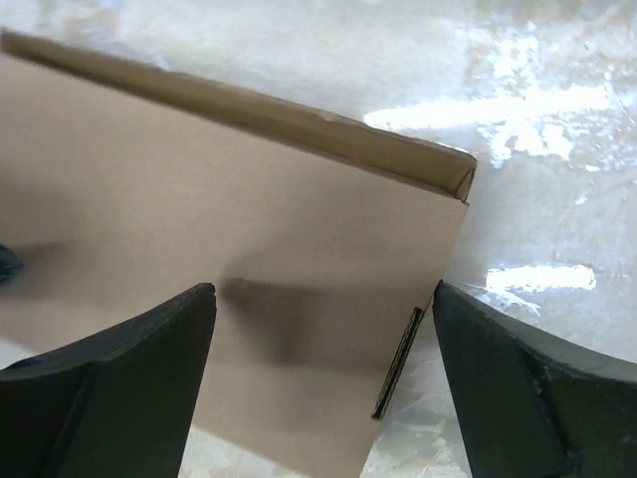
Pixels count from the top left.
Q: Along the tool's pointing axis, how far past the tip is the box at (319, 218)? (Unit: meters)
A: 0.017
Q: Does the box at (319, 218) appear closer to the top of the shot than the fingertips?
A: Yes.
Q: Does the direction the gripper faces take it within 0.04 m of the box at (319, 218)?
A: Yes.
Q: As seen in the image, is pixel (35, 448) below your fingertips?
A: Yes.
